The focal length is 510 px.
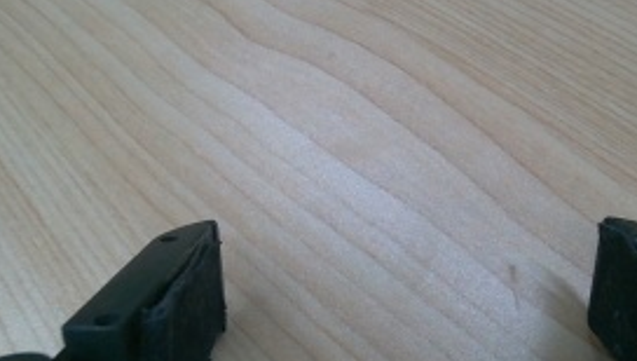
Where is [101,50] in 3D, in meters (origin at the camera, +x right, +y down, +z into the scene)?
(-0.060, -0.036, 0.149)

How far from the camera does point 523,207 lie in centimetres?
11.3

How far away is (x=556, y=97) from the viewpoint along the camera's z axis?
0.130 metres

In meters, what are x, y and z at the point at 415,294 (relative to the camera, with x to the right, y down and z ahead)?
(0.020, 0.024, 0.104)

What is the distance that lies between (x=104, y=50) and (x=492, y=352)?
0.420ft

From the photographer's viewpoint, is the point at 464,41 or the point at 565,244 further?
the point at 464,41

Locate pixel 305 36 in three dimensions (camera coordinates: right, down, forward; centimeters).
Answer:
(-0.3, -4.1, 14.8)

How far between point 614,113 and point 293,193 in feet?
0.277

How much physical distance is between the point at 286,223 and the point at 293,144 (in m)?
0.022

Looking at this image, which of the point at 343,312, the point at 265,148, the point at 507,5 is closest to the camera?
the point at 343,312

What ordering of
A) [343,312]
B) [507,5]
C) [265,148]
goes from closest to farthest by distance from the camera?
1. [343,312]
2. [265,148]
3. [507,5]

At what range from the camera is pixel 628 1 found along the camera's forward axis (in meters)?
0.148

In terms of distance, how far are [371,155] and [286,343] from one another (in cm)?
4.9

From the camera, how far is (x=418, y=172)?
12.0cm

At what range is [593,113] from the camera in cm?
12.6

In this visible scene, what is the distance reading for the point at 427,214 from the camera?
114mm

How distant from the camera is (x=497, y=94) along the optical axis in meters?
0.132

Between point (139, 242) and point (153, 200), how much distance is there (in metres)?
0.011

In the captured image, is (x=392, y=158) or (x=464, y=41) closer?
(x=392, y=158)

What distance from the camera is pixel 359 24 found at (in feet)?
0.489

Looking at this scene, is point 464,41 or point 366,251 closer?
point 366,251

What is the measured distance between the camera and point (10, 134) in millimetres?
135

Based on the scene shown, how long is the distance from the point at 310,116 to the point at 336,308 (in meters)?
0.051
